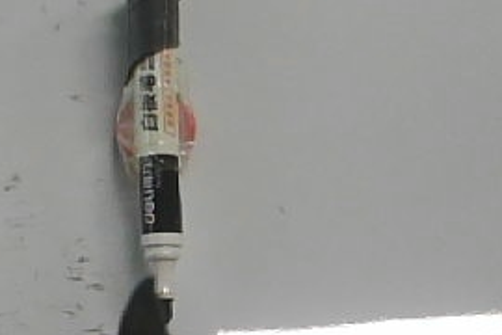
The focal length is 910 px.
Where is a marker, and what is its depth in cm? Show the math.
Location: (153, 129)
Opposite edges: (118, 130), (194, 130)
Size in the image = 194 - 118 = 76 px
Physical size ≈ 2.8 cm
Distance from the camera = focal length × physical size / size in the image = 910 × 2.8 / 76 = 33.5 cm
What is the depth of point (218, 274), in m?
0.337
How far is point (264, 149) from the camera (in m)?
0.346
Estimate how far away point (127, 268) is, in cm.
33.8
